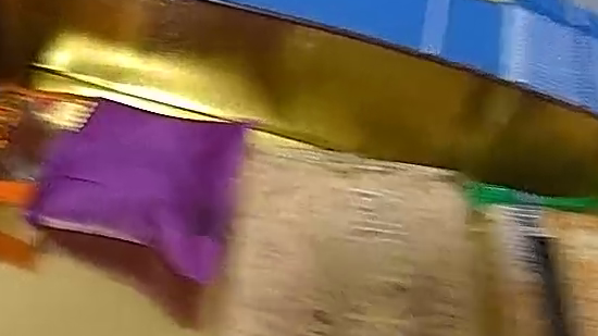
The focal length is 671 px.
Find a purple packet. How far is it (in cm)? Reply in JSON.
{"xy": [140, 189], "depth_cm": 19.1}
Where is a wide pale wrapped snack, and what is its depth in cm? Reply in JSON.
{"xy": [353, 327], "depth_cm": 17.3}
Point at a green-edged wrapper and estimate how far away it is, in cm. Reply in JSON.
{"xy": [528, 210], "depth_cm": 20.8}
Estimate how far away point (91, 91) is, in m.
0.245
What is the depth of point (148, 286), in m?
0.202
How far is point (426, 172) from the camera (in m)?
0.211
